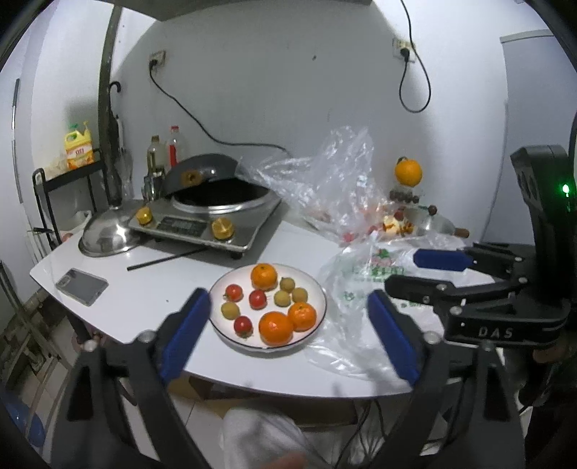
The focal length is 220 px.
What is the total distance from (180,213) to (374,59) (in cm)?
80.4

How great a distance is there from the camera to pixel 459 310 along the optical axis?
84 millimetres

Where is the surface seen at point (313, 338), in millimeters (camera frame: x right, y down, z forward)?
(36, 146, 283)

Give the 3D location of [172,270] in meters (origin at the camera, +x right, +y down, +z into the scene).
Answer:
(-0.233, 0.076, 0.403)

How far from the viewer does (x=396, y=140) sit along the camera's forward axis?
685mm

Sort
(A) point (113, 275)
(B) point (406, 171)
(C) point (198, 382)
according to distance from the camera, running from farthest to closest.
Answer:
1. (B) point (406, 171)
2. (C) point (198, 382)
3. (A) point (113, 275)

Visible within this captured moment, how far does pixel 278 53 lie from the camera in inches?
23.57

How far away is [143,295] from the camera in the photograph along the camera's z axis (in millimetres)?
328

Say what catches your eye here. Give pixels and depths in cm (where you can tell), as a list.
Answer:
- flat phone (82, 286)
- domed steel lid (105, 235): 45.9 cm
- round white plate (224, 288): 33.9 cm
- smooth white table (151, 292): 33.9 cm

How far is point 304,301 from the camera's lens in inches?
13.17

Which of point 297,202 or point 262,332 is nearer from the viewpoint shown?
point 262,332

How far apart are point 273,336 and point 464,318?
217 mm

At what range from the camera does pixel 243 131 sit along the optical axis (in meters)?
0.748

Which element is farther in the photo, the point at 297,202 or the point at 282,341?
the point at 297,202

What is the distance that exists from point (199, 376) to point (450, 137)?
1.020 m

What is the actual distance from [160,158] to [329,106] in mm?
681

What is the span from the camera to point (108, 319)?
26.3cm

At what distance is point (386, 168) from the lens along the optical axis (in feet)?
2.420
